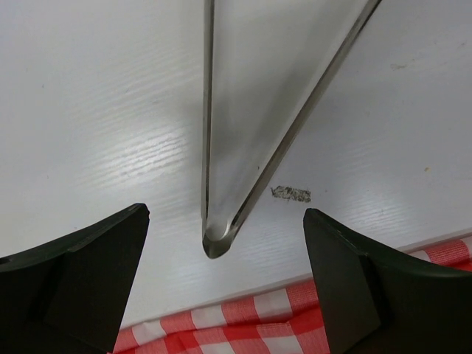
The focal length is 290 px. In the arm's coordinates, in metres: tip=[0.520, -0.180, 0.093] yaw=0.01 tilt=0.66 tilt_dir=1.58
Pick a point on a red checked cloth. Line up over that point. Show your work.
Red checked cloth: at (279, 321)
Where the gripper would land: (228, 181)
Gap right in the image ≈ 0.041 m
Gap up in the image ≈ -0.113 m
Image right, in the arm's axes = (cos(yaw), sin(yaw)) = (cos(0.01), sin(0.01)) = (1.000, 0.010)
Image up, in the arm's axes = (-sin(yaw), cos(yaw)) = (-0.010, 1.000)
Move = gap right × image right + gap up × image up = 0.041 × (1.000, 0.010) + (-0.113) × (-0.010, 1.000) = (0.042, -0.113) m
Target = tip + move = (0.520, -0.180) + (0.042, -0.113) = (0.562, -0.293) m
Length of the move = √(0.042² + (-0.113)²) = 0.121 m
Lined up before the move (within 0.02 m)? 0.121 ≥ 0.02, so no
